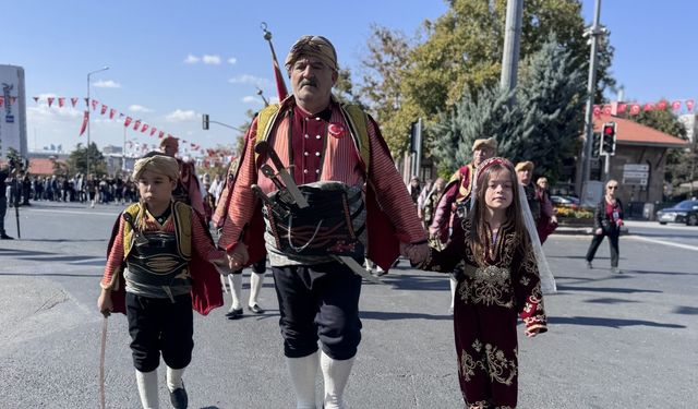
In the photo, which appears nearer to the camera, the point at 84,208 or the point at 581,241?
the point at 581,241

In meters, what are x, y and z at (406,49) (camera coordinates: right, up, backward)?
(3.51, 9.48, -29.81)

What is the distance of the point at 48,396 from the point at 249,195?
196cm

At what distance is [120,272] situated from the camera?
287cm

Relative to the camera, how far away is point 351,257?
8.14 ft

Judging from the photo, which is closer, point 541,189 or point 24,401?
point 24,401

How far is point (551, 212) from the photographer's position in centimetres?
657

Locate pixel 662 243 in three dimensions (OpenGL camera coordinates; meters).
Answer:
(10.14, -1.27, -15.74)

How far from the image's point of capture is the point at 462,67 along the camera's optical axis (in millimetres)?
22234

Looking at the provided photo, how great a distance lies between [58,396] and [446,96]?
21642 millimetres

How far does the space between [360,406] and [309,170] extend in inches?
64.6

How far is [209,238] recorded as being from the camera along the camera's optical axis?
9.65 feet

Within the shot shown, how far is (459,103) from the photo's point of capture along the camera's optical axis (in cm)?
2103

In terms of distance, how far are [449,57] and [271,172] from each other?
22132mm

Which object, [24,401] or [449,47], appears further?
[449,47]

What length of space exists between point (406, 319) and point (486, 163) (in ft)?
9.37

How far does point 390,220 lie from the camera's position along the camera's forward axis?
2746mm

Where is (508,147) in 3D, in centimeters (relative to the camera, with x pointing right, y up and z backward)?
(605, 215, -1844)

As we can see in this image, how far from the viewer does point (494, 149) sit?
5.01 meters

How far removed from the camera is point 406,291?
22.3 ft

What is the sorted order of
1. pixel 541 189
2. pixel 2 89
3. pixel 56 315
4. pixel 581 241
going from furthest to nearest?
pixel 2 89
pixel 581 241
pixel 541 189
pixel 56 315

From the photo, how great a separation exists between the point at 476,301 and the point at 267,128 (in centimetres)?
152

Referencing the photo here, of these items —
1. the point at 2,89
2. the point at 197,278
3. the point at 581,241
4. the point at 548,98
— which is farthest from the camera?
the point at 2,89
